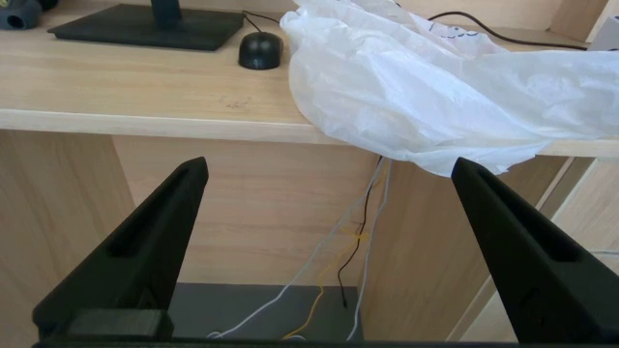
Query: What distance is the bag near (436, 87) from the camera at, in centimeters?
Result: I'd estimate 20.8 cm.
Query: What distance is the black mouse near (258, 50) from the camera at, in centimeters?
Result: I'd estimate 36.0 cm.
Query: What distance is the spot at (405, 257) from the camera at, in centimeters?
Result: I'd estimate 71.0 cm.
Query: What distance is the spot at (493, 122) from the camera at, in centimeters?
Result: I'd estimate 20.6 cm.
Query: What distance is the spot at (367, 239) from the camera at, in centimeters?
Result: I'd estimate 97.1 cm.
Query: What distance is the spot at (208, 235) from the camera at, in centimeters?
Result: I'd estimate 98.3 cm.
